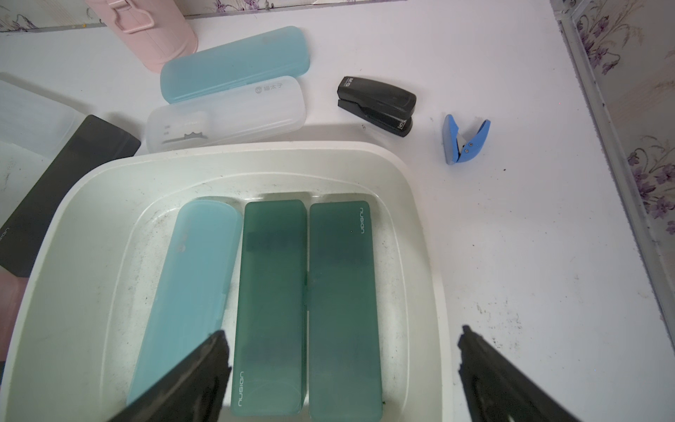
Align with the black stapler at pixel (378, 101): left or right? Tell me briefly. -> Hmm, right.
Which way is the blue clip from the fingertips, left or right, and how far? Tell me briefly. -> Just about 0.142 m right.
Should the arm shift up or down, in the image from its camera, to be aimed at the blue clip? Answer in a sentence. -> The answer is up.
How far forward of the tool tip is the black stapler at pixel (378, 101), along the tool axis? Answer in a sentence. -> It's 0.252 m.
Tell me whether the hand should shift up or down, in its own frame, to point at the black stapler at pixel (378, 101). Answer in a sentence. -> It's up.
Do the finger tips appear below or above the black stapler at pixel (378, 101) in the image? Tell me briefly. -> In the image, the finger tips are below the black stapler at pixel (378, 101).
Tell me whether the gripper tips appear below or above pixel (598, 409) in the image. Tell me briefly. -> In the image, the gripper tips are above pixel (598, 409).
